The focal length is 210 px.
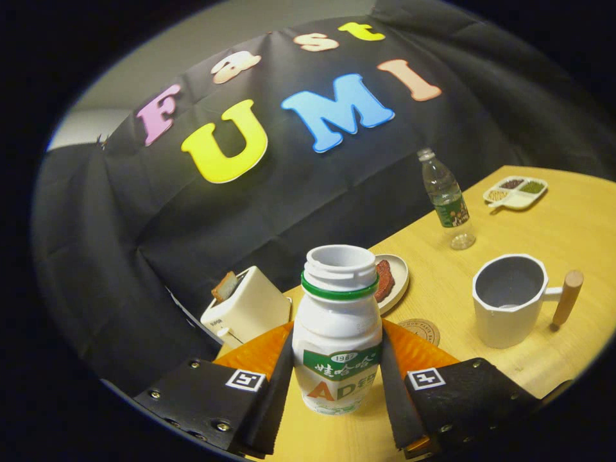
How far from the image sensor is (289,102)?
632mm

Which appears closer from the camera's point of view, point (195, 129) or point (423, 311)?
point (423, 311)

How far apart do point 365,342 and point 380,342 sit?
16 millimetres

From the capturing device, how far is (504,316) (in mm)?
107

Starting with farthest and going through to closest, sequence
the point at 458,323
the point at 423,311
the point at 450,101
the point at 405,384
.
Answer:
the point at 450,101 > the point at 423,311 > the point at 458,323 > the point at 405,384

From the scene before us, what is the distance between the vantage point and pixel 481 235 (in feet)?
1.156

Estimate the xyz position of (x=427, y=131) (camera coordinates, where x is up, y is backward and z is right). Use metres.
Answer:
(0.447, -0.620, 0.433)

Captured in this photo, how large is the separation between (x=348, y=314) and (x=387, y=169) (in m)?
0.680

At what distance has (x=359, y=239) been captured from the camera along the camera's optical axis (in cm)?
70.1

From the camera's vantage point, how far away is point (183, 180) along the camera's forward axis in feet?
2.237

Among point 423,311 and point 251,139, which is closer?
point 423,311

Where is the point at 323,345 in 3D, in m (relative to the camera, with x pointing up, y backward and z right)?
(-0.068, -0.094, 0.006)

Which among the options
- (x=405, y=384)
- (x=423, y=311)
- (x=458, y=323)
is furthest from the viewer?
(x=423, y=311)

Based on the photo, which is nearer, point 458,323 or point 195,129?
point 458,323

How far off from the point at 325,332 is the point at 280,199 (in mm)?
629

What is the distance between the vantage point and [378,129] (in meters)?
0.635

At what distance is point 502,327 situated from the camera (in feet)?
0.374

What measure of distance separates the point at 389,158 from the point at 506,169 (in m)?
0.554

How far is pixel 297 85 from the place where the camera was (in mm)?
619

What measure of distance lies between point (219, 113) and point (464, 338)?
39.47 inches

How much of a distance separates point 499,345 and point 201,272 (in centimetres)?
88.7

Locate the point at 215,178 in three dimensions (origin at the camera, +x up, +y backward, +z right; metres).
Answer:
(0.213, -0.681, -0.336)

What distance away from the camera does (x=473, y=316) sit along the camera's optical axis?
204 mm
